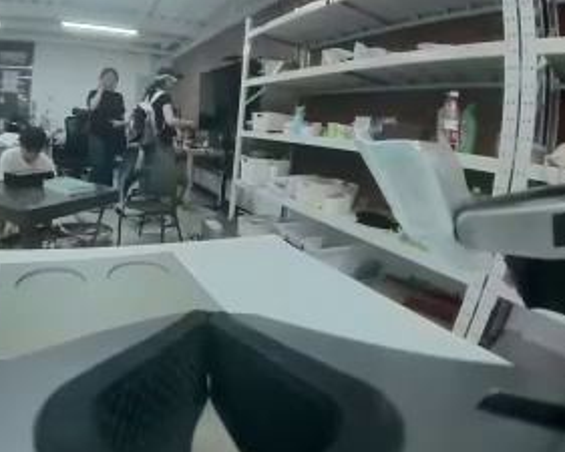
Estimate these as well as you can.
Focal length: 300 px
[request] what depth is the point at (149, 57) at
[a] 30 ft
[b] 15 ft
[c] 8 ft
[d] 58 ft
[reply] b
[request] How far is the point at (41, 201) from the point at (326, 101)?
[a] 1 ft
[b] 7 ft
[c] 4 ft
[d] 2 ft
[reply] b
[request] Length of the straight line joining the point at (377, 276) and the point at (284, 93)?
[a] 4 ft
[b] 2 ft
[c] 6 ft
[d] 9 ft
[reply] c
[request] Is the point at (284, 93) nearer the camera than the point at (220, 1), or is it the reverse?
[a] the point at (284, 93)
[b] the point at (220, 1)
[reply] a
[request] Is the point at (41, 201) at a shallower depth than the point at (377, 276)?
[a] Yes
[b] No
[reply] a
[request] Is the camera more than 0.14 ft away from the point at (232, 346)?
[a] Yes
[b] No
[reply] a
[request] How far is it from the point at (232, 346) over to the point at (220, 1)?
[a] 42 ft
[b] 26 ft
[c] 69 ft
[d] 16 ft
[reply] d
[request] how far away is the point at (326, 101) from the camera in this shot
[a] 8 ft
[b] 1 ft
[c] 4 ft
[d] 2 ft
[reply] a
